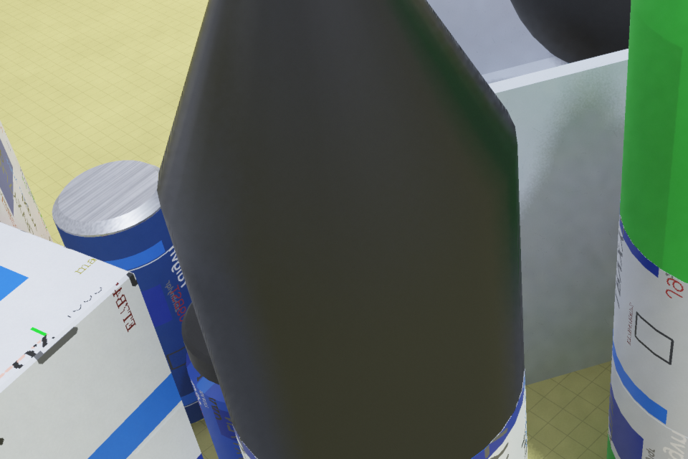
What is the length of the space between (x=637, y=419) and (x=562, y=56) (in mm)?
211

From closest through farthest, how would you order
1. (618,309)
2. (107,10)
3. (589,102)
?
(618,309), (589,102), (107,10)

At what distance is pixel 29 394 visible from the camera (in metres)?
0.212

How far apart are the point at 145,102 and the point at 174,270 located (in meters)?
0.358

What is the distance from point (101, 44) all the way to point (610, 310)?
0.564 meters

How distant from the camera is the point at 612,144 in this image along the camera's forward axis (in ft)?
1.262

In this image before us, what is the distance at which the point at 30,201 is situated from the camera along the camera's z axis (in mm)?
545

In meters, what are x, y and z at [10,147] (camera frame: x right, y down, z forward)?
(-0.191, -0.047, 0.533)

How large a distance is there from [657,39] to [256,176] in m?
0.124

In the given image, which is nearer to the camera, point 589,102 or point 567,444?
point 589,102

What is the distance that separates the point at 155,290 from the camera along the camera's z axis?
1.357 feet

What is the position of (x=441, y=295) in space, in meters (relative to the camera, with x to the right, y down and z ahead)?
(0.022, 0.014, 0.205)

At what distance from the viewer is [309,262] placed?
19.3 centimetres

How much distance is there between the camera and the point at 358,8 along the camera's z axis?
7.31 inches

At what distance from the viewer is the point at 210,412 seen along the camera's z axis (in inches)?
15.03

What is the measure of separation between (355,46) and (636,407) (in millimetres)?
210

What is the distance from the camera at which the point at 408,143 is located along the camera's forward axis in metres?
0.192

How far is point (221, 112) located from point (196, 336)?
19.2 centimetres

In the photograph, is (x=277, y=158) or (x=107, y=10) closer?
(x=277, y=158)

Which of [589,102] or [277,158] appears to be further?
[589,102]

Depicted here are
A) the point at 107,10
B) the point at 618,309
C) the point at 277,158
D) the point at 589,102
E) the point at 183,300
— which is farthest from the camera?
the point at 107,10

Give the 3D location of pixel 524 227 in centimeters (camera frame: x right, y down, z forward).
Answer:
(7.8, -0.1, 40.0)

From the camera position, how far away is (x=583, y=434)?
1.424 feet
